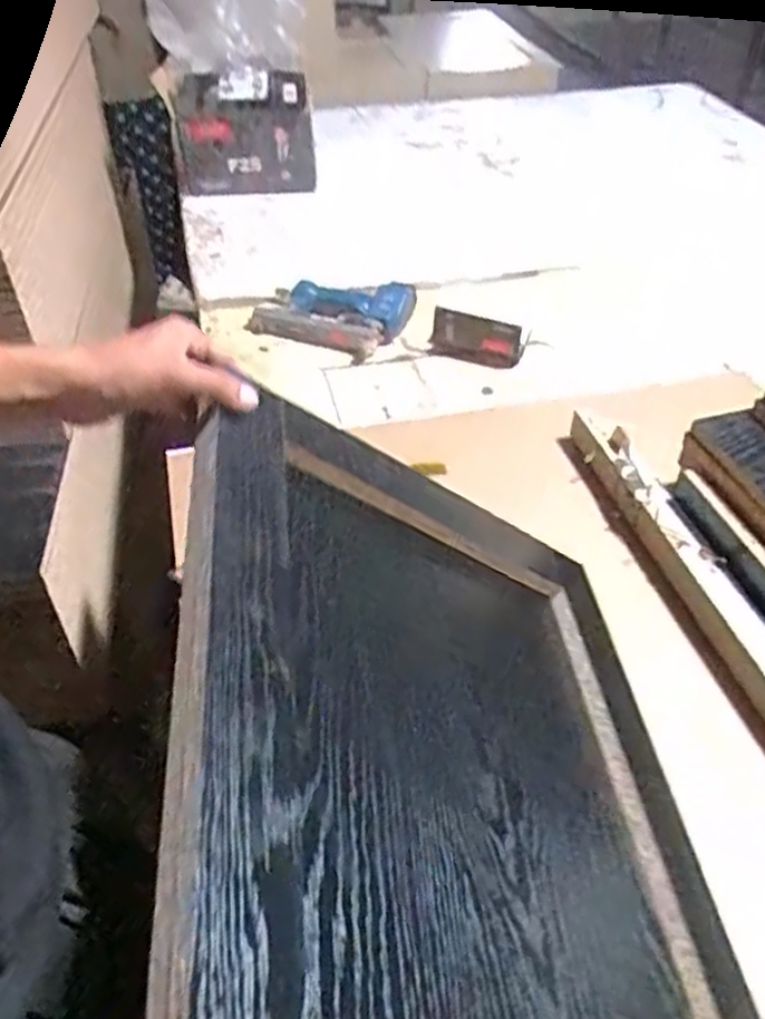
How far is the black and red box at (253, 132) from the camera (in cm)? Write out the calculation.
Endpoints: (175, 130), (312, 130)
True size ≈ 26.4 cm
Apparent size = 312 − 175 = 137 px
Focal length ≈ 810 px
Depth = focal length × true size ÷ apparent size = 810 × 26.4 ÷ 137 = 156.1 cm
